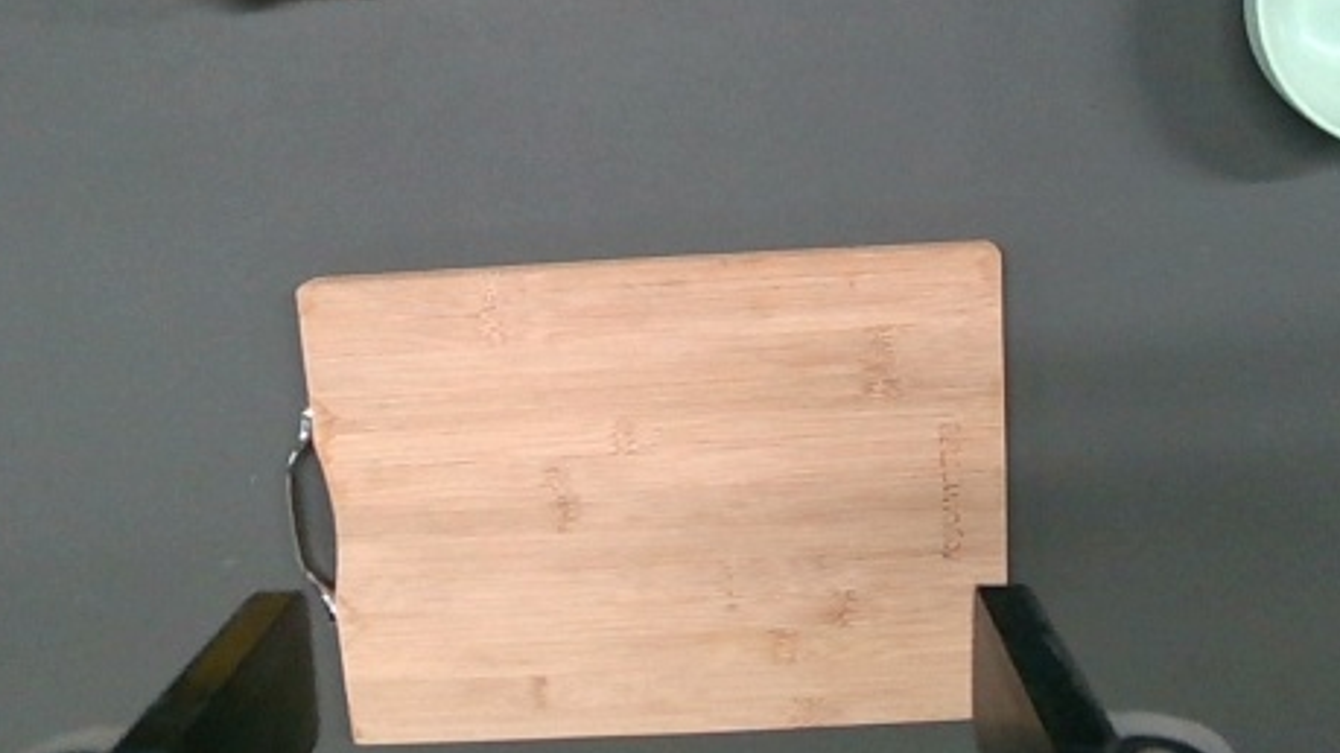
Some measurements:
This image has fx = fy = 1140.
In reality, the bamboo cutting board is 32.6 centimeters wide.
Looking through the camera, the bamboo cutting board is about 54.6 centimeters away.
